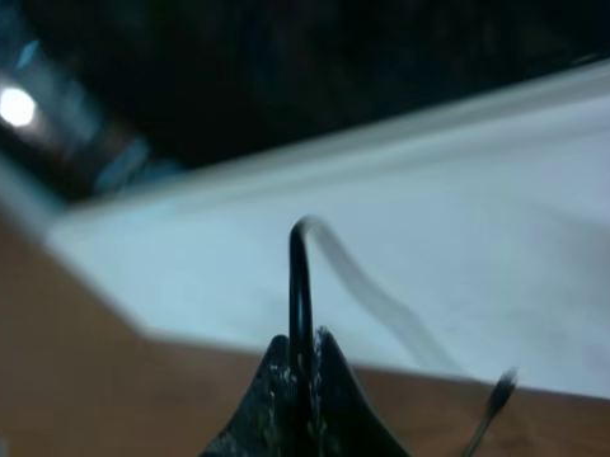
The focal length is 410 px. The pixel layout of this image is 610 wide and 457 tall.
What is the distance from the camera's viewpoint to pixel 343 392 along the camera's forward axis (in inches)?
2.83

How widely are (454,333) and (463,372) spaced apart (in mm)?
93

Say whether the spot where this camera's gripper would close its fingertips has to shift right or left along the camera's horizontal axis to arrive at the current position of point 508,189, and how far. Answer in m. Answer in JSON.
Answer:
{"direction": "right", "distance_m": 0.168}

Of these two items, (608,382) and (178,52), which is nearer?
(608,382)

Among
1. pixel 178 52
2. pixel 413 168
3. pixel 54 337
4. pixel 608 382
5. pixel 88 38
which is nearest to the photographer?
pixel 413 168

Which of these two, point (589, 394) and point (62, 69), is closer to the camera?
point (589, 394)

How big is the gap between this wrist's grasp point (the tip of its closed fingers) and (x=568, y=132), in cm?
29.0

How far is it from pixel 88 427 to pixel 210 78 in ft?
2.726

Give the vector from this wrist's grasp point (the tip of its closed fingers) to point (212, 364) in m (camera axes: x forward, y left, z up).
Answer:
(0.773, 0.192, -0.255)

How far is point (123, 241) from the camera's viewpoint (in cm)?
70.7

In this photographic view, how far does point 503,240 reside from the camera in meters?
0.375

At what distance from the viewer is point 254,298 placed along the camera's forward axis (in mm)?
652

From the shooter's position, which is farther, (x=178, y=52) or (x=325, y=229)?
(x=178, y=52)

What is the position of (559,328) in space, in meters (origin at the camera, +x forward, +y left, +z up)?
(0.426, -0.260, -0.102)

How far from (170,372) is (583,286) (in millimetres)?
829

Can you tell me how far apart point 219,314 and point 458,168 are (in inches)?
21.34

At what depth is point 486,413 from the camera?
52.6cm

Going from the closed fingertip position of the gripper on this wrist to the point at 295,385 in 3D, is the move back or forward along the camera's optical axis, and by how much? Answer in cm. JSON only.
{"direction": "back", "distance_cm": 1.8}

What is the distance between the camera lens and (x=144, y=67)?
24.13 inches

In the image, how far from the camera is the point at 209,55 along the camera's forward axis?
21.74 inches

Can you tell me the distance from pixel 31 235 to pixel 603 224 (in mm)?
1002

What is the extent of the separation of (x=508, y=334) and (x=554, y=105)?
0.273m

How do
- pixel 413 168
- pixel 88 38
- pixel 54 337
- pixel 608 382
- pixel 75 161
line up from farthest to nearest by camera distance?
pixel 54 337 → pixel 75 161 → pixel 88 38 → pixel 608 382 → pixel 413 168

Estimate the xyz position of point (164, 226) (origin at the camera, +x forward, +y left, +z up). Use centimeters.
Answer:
(60.8, 20.9, 0.3)

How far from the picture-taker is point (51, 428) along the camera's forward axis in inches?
34.00

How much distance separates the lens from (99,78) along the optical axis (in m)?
0.667

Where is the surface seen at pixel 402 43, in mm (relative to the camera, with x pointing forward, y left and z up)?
(422, -99, 189)
